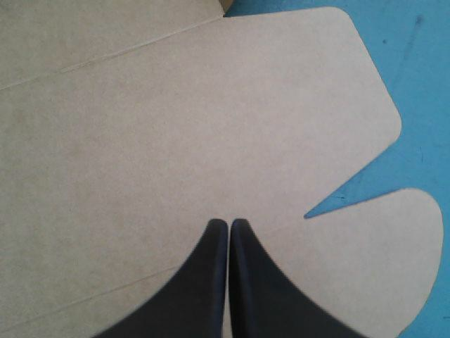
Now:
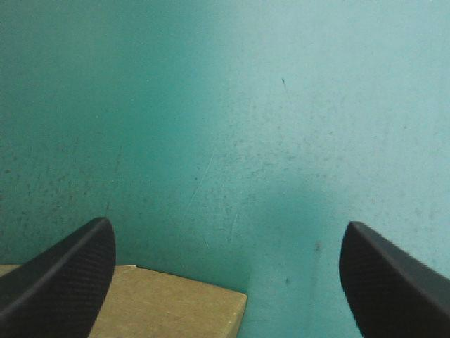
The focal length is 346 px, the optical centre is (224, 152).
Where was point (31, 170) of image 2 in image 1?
out of view
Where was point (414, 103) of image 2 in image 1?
out of view
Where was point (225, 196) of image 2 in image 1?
out of view
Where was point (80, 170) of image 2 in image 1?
out of view
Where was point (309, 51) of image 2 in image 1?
out of view
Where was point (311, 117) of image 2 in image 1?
out of view
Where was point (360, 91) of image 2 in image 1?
out of view
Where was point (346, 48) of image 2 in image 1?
out of view
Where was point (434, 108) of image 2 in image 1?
out of view
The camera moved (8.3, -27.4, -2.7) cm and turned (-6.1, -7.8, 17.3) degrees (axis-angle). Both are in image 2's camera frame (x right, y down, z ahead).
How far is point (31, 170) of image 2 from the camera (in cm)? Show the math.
Match in image 1: out of view, so can't triangulate
Estimated depth ≈ 35.3 cm
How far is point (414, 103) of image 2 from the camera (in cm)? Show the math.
Match in image 1: out of view, so can't triangulate
Estimated depth ≈ 28.6 cm
